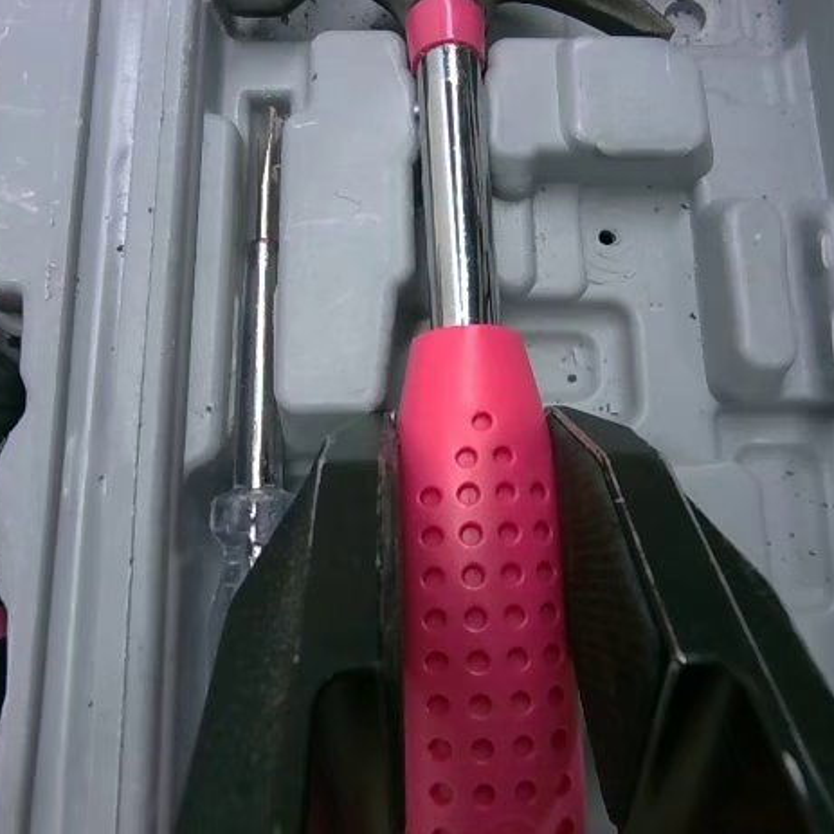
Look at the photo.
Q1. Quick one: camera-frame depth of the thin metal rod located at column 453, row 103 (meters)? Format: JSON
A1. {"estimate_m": 0.100}

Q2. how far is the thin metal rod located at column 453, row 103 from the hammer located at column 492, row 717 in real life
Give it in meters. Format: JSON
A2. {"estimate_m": 0.081}

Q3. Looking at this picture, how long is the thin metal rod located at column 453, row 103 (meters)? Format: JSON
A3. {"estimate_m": 0.040}

